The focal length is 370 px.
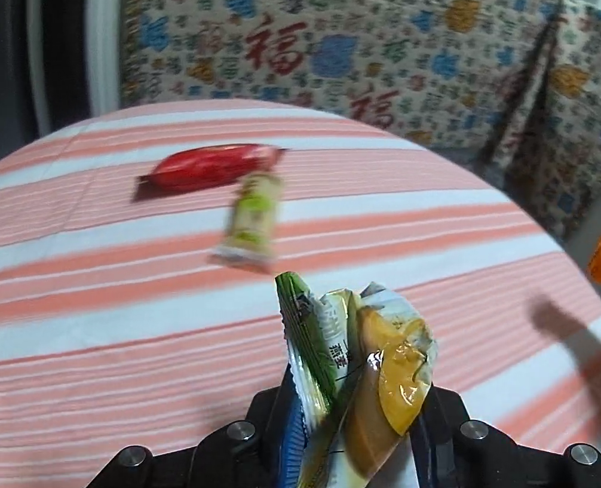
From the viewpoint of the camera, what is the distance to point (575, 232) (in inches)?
29.71

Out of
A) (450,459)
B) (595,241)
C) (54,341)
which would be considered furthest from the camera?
(595,241)

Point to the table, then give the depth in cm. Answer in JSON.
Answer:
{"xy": [59, 347], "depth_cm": 17.0}

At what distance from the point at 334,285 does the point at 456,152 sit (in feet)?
2.783

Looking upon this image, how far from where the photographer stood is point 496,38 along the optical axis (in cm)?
68.3

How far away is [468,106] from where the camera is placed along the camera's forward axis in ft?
2.691

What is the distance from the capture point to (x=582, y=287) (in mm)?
272

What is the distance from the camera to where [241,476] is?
0.216 feet

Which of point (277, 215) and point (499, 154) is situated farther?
point (499, 154)

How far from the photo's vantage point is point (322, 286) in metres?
0.232

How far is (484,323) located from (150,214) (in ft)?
0.833

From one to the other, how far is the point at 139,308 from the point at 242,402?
0.274 feet

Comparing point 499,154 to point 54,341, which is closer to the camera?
point 54,341

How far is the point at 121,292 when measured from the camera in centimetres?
20.6

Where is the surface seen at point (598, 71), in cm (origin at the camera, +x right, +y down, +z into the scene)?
(67.2, -42.9, 58.0)

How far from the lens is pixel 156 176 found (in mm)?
266

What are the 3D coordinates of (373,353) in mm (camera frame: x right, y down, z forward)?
(17, 26, 85)

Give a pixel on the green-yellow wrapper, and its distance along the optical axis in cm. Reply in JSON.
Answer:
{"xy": [351, 396], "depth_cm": 8.3}

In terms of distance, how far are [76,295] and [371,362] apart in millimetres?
195
